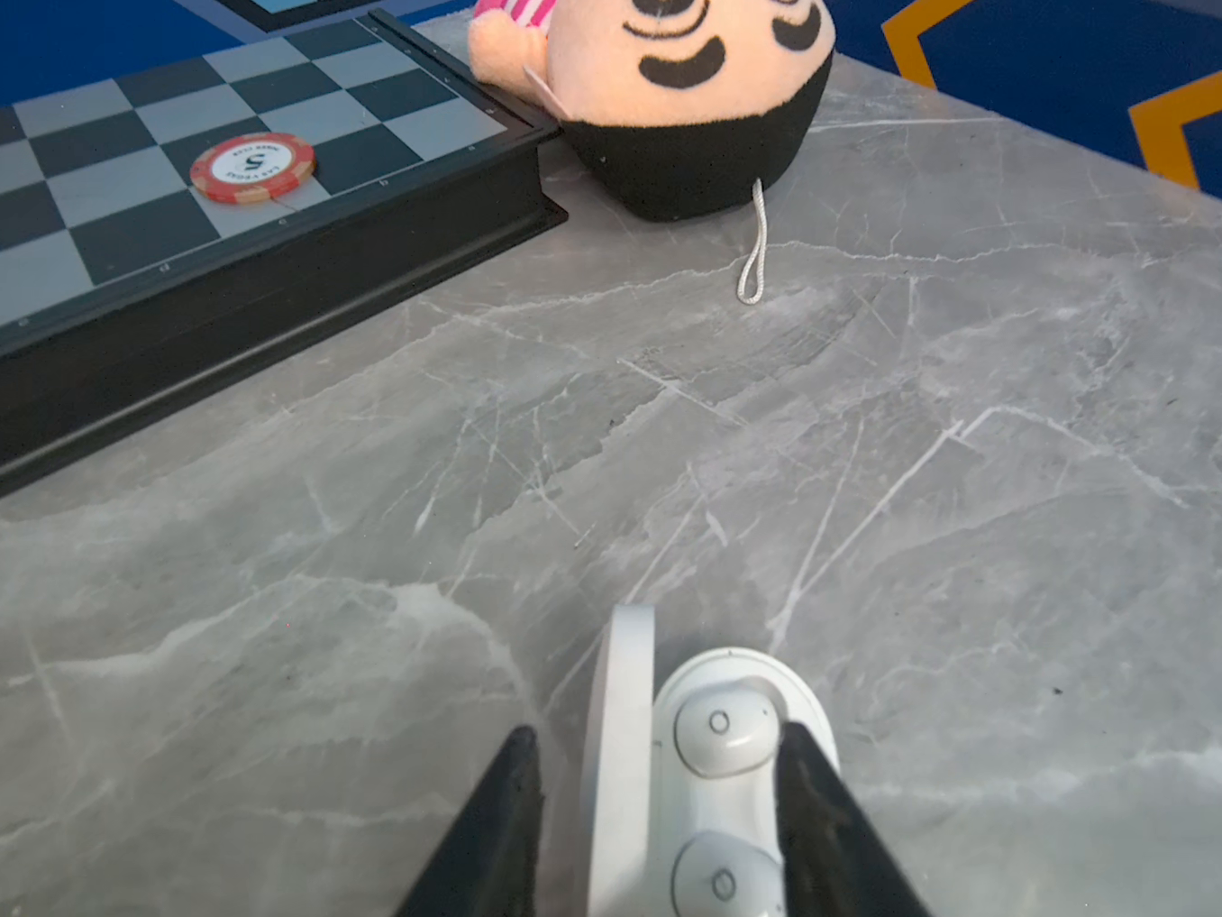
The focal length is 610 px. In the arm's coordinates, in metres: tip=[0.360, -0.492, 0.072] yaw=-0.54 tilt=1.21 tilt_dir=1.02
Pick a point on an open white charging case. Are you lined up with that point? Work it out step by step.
Open white charging case: at (711, 806)
Where the gripper would land, going straight down: (654, 763)
Gap right in the image ≈ 0.013 m
Gap up in the image ≈ 0.001 m
Image right, in the arm's axes = (cos(yaw), sin(yaw)) = (cos(-0.54), sin(-0.54)) = (0.858, -0.514)
Image up, in the arm's axes = (-sin(yaw), cos(yaw)) = (0.514, 0.858)
Move = gap right × image right + gap up × image up = 0.013 × (0.858, -0.514) + 0.001 × (0.514, 0.858) = (0.012, -0.006) m
Goal = tip + move = (0.360, -0.492) + (0.012, -0.006) = (0.372, -0.498) m
Distance to move = √(0.012² + (-0.006)²) = 0.013 m
Lined up (within 0.02 m)? 0.013 < 0.02, so yes
